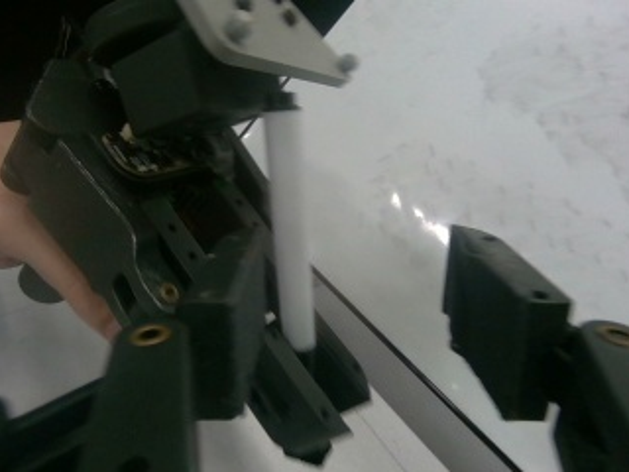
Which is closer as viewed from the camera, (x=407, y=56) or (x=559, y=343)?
(x=559, y=343)

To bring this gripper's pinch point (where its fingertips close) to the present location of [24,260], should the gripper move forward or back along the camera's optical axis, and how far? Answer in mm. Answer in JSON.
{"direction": "forward", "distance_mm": 23}

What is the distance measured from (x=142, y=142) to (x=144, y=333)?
7.7cm

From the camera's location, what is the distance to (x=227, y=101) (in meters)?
0.110

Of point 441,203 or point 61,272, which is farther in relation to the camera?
point 441,203

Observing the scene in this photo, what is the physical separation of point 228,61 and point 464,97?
194mm

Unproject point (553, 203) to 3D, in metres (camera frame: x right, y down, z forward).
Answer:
(0.116, -0.016, 0.205)

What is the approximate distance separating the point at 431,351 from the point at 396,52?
19.5cm

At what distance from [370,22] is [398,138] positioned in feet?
0.342

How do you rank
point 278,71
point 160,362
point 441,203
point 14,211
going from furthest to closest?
point 441,203, point 14,211, point 278,71, point 160,362

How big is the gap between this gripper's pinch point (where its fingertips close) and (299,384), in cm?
3.7

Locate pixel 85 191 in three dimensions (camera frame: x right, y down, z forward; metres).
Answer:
(-0.060, -0.012, 0.112)

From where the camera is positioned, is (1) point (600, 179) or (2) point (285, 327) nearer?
(2) point (285, 327)

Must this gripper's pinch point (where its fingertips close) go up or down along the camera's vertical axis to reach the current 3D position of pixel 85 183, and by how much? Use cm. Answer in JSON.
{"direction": "up", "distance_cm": 2.0}

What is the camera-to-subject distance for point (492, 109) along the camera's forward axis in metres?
0.237

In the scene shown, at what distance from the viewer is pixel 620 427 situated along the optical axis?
0.165 feet

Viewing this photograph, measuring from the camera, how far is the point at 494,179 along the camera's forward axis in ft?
0.732

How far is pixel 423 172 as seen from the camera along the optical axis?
245 millimetres

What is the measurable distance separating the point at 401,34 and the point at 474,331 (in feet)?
0.835

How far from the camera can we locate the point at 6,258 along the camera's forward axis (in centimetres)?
14.4

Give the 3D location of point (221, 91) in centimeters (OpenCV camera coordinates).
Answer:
(-2.4, -3.7, 10.8)

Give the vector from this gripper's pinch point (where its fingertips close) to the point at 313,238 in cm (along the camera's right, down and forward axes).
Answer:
(-1.0, -0.5, 15.3)

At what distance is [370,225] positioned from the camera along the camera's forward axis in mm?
249

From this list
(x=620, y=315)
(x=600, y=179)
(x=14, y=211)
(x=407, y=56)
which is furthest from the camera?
(x=407, y=56)

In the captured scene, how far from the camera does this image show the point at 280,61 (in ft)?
0.334

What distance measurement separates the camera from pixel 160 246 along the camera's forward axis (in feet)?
0.395

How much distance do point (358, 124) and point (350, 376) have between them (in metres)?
0.183
